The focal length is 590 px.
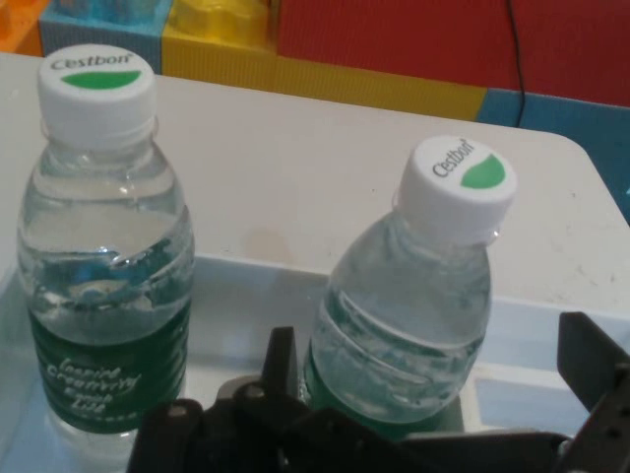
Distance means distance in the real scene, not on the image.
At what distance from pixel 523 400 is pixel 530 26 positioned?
65.7 centimetres

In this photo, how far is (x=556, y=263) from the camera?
443 mm

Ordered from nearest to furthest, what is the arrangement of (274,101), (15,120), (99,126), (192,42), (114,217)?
(99,126) → (114,217) → (15,120) → (274,101) → (192,42)

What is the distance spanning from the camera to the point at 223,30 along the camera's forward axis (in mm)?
792

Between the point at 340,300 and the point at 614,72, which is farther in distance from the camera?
the point at 614,72

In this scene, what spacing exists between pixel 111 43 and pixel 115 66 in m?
0.670

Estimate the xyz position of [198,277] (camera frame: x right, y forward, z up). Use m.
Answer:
(-0.056, 0.285, -0.020)

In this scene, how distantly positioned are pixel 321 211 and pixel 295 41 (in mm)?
421

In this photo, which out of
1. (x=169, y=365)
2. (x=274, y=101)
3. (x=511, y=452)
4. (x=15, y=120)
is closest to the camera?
(x=511, y=452)

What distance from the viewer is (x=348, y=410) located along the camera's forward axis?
0.215 m

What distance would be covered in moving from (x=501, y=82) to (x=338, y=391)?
28.45 inches

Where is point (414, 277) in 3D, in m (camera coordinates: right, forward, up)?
(0.030, 0.184, -0.013)

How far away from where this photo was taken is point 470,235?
0.169m

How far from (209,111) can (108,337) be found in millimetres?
328

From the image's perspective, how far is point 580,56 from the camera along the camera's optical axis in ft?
2.680

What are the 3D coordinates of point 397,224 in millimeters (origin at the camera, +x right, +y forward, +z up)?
(25, 183, 3)

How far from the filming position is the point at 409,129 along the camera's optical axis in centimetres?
54.4

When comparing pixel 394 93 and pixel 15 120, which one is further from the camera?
pixel 394 93

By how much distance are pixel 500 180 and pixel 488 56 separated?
0.703 m

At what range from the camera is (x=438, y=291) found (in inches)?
7.26

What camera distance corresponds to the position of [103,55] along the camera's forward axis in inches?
6.97

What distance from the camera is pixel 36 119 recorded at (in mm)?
455

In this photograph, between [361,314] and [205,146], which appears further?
[205,146]
